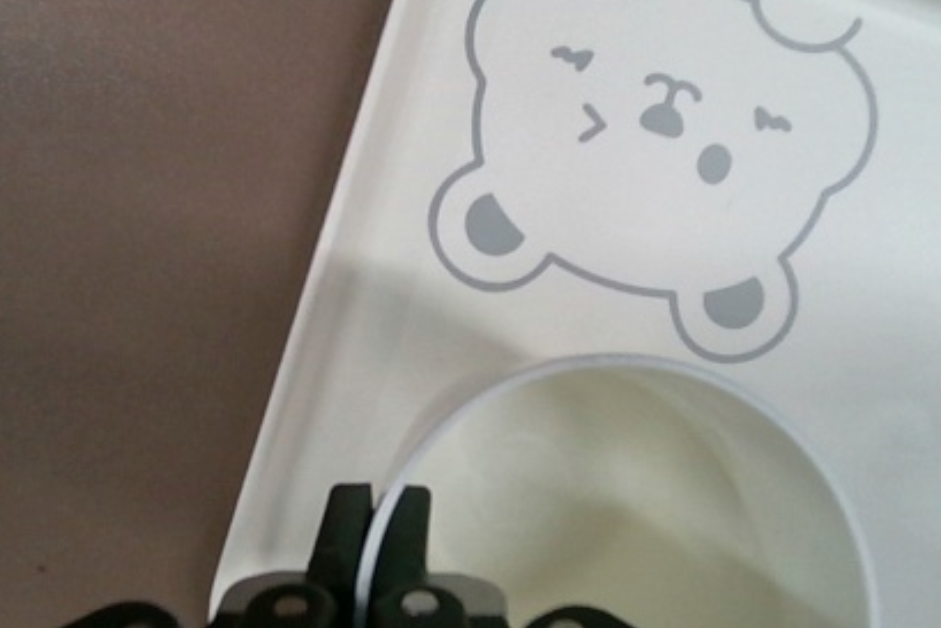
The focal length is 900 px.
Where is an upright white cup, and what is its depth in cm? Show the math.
Location: (656, 525)
Endpoints: (431, 441), (869, 597)
Size in pixels = sqrt((869 - 431)^2 + (597 - 441)^2) = 465 px
True size ≈ 9.5 cm
Depth = focal length * true size / size in pixels = 900 * 9.5 / 465 = 18.4 cm
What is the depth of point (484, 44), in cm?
21.3
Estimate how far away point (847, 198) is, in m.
0.220
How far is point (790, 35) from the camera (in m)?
0.216
